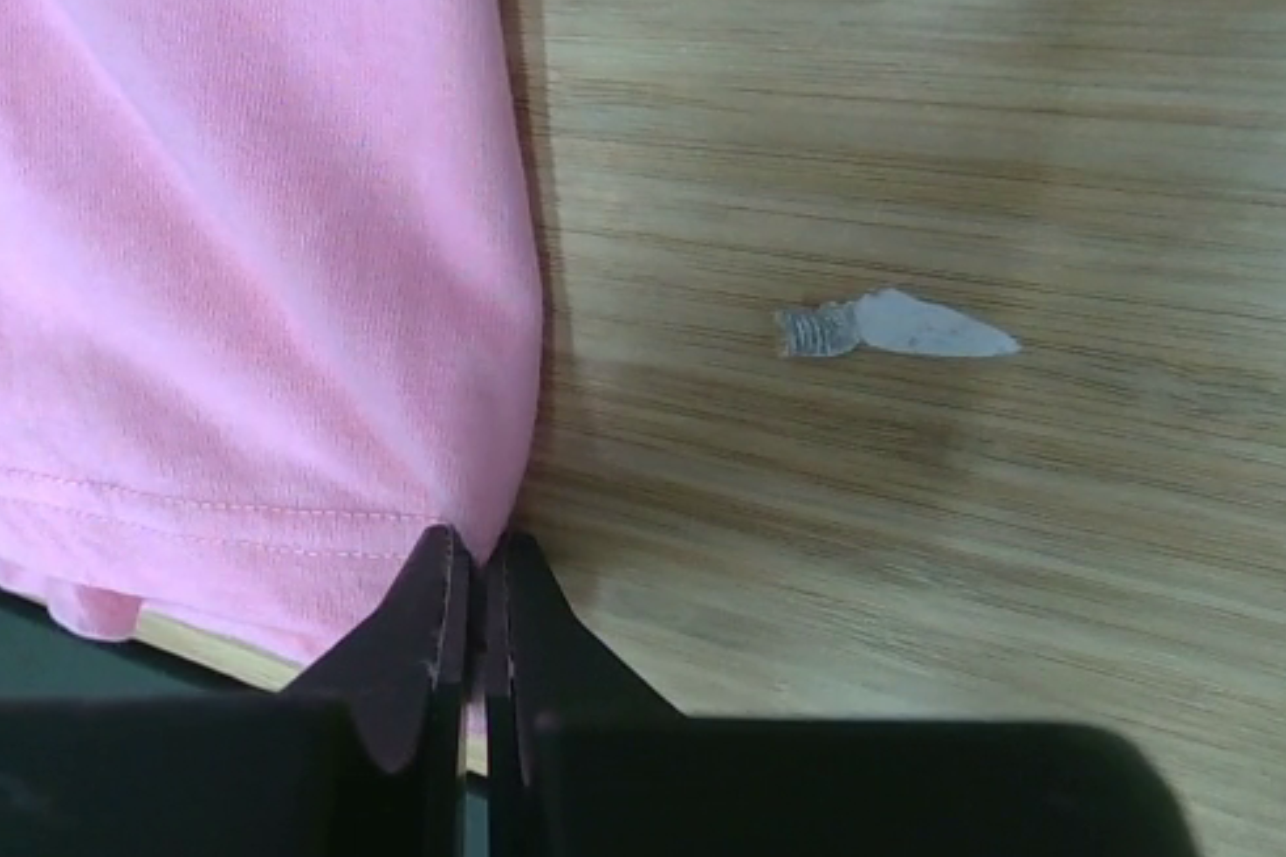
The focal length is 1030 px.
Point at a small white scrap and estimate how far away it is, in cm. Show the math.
Position in the image: (891, 321)
Edge pixels: (779, 321), (986, 324)
Size in pixels = √((986 - 779)² + (324 - 321)²) = 207 px
Physical size ≈ 2.1 cm
Distance = focal length · physical size / size in pixels = 1030 · 2.1 / 207 = 10.4 cm
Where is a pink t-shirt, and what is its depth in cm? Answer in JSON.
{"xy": [98, 263], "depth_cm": 15.6}
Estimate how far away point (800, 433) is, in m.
0.122
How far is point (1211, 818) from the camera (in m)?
0.119
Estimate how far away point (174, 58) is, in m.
0.135
